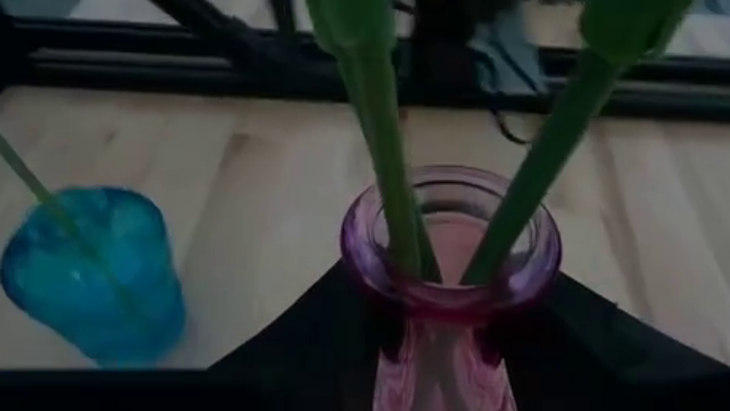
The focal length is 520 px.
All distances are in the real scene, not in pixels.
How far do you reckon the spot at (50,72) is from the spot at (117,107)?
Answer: 67 mm.
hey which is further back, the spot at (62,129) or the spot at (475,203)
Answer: The spot at (62,129).
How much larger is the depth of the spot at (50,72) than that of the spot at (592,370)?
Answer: 363 mm.
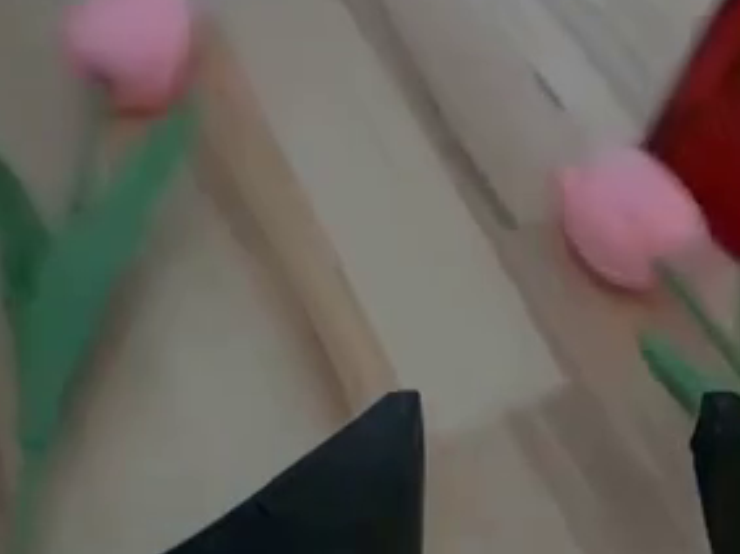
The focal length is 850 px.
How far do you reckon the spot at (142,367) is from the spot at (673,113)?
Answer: 161 mm.
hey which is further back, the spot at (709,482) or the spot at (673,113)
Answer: The spot at (673,113).
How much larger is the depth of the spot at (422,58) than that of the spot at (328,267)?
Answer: 50 mm.
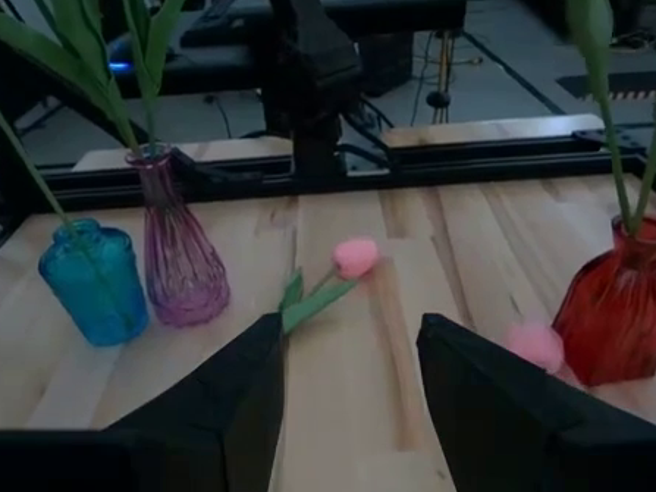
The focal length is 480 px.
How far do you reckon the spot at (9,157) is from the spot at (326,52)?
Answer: 378 mm.
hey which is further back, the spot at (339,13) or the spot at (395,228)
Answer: The spot at (339,13).
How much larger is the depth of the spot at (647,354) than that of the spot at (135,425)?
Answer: 254 mm.
